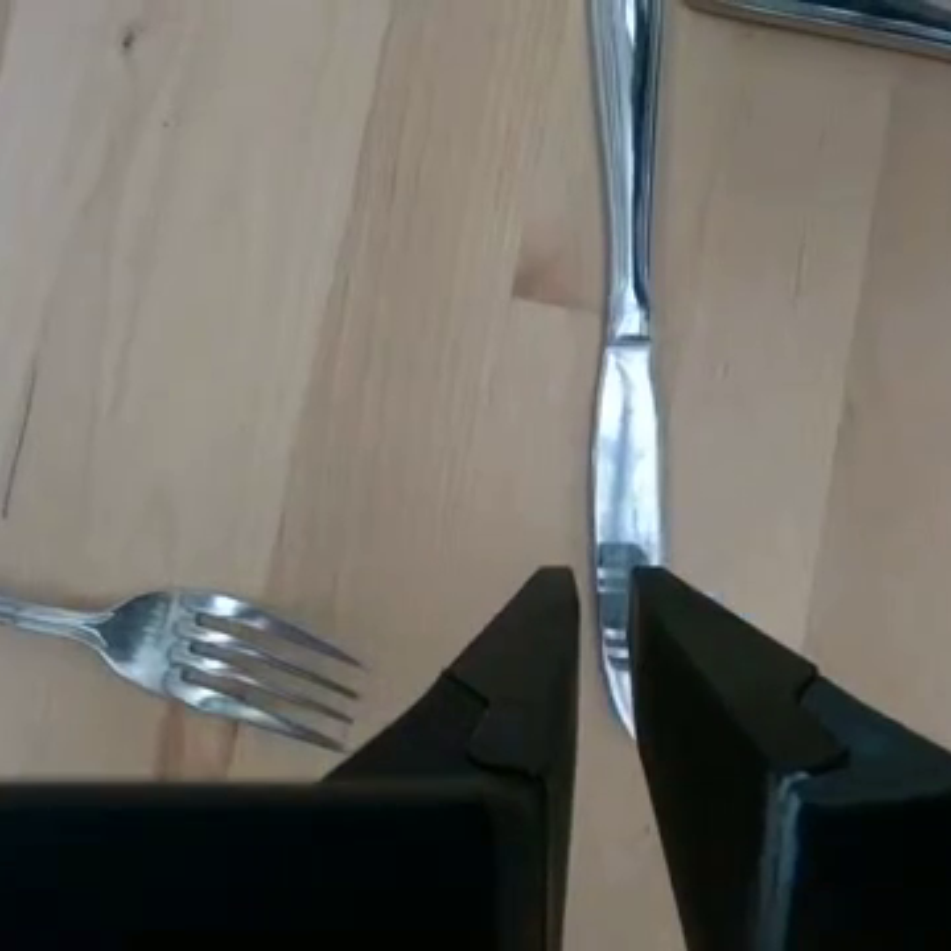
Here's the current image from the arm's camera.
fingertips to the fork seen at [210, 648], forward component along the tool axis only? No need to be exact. 3 in
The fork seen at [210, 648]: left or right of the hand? left
